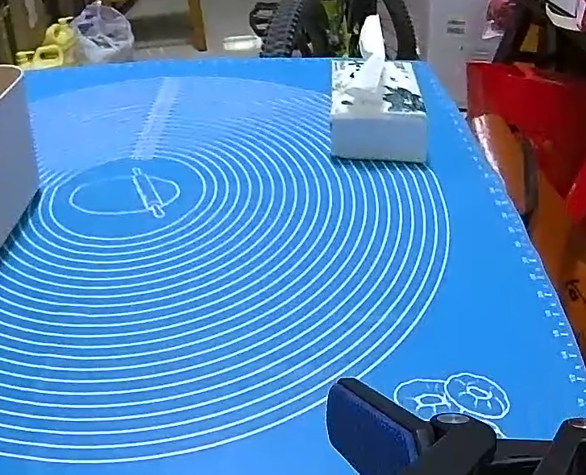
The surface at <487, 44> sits 1.567 meters from the camera.
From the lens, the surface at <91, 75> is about 0.746 meters away.
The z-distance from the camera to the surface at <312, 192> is 0.510 meters.
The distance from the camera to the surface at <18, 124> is 0.437 meters.
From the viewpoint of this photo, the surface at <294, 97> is 0.672 meters away.
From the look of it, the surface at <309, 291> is 0.409 meters from the camera.
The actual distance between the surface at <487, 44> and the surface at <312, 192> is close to 1.286 meters.
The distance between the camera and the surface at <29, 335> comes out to 0.367 meters.
